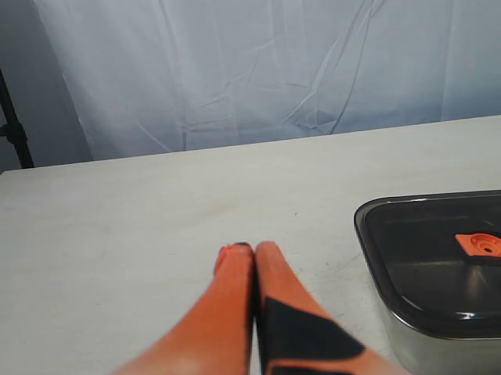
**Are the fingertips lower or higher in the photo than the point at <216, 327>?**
The fingertips are higher in the photo.

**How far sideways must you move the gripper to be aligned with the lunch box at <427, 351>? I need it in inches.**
Probably 4.7 inches to the right.

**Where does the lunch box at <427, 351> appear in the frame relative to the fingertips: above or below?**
In the frame, the lunch box at <427, 351> is below the fingertips.

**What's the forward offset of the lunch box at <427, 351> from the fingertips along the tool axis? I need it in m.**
I'd say 0.103 meters.

